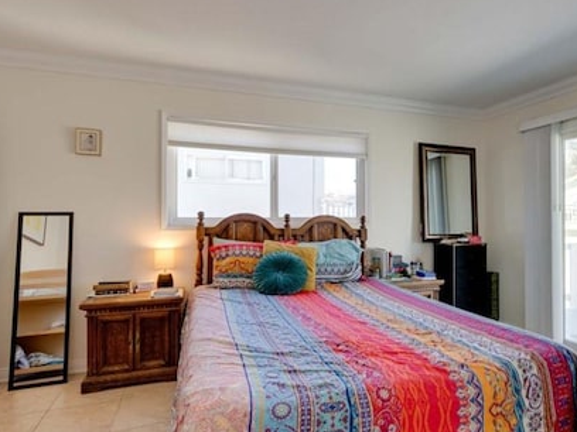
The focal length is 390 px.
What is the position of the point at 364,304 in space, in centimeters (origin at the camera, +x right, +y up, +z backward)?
(51, -58, -252)

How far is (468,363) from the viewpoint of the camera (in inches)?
57.0

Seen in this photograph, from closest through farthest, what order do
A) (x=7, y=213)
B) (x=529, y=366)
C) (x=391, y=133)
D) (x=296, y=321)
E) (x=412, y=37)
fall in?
(x=529, y=366) → (x=296, y=321) → (x=412, y=37) → (x=7, y=213) → (x=391, y=133)

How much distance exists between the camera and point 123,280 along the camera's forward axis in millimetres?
3321

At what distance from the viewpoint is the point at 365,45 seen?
2.76 m

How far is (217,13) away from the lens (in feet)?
7.90

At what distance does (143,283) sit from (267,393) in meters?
2.32

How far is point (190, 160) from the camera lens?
141 inches

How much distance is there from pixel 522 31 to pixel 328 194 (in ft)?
6.92

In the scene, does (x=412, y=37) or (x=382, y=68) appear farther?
(x=382, y=68)

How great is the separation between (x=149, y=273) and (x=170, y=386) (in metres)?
0.94

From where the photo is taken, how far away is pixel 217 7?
2343 mm

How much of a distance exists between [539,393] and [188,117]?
313cm

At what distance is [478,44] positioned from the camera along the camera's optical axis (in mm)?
2664

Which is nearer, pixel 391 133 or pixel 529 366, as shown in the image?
pixel 529 366

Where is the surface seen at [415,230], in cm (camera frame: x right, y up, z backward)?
(138, -16, -407)

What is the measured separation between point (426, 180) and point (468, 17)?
1.98 meters

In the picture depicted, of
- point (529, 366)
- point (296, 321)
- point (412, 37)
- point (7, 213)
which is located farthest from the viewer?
point (7, 213)

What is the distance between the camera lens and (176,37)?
2.76 m

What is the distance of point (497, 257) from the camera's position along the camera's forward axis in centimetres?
410

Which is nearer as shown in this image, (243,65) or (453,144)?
(243,65)

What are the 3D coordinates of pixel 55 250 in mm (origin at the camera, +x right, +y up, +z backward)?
(-1771, -265, -3174)

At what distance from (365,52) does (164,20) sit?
1406mm
